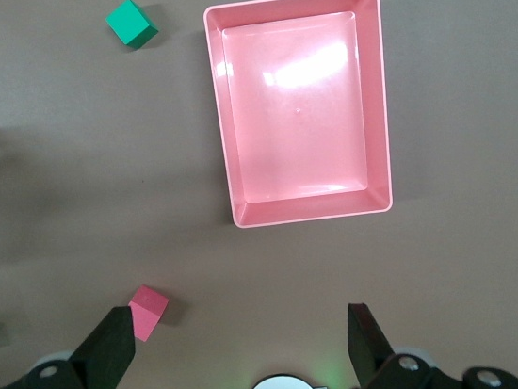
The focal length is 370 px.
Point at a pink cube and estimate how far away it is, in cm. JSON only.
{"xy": [148, 304], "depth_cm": 65.3}
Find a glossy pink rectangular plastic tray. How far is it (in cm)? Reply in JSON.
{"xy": [297, 61], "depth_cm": 60.1}
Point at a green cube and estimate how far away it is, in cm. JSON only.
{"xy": [129, 22], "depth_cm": 55.0}
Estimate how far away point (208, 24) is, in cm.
51.2
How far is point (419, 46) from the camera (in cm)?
59.3
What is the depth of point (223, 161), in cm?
64.0
